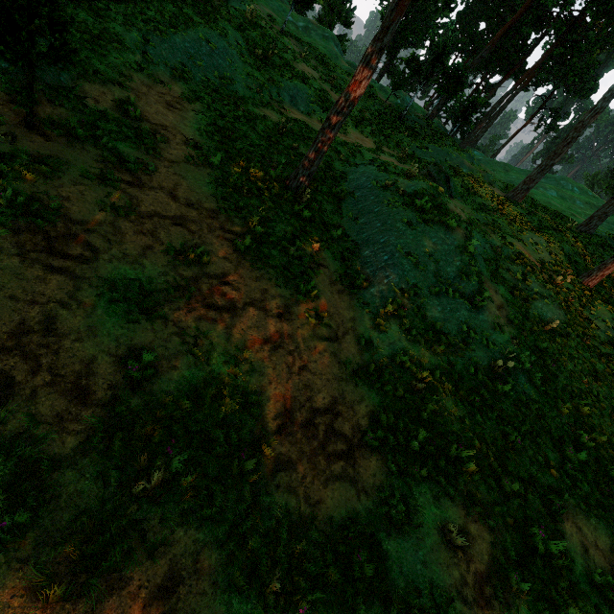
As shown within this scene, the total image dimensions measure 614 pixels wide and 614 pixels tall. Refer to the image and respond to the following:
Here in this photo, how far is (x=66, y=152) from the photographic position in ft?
24.5

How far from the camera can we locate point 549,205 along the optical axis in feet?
102

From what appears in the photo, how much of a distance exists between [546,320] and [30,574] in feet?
53.6

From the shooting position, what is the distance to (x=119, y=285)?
613 centimetres

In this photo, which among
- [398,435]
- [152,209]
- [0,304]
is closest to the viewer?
[0,304]

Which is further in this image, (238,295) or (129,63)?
(129,63)

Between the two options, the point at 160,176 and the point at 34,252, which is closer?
the point at 34,252

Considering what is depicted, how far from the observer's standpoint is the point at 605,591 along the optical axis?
652cm

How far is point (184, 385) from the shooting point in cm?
568

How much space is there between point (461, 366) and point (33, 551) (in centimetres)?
1001

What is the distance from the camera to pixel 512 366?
360 inches

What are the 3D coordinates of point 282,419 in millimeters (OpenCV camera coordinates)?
(-506, 2329, 6344)

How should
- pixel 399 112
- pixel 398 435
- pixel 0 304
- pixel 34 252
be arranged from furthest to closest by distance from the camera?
pixel 399 112 > pixel 398 435 > pixel 34 252 > pixel 0 304

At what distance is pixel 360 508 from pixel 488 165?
47.4 m

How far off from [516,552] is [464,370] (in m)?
4.36

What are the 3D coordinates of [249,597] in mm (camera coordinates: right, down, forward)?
(-801, 4073, 4309)

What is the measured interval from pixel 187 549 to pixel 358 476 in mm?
3490

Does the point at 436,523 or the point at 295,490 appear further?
the point at 436,523

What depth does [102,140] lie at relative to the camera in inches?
322

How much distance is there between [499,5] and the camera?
44219mm

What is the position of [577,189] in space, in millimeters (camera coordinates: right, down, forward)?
(35133, -15289, 39938)

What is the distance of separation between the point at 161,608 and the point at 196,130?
13147 mm

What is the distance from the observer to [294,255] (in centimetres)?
977
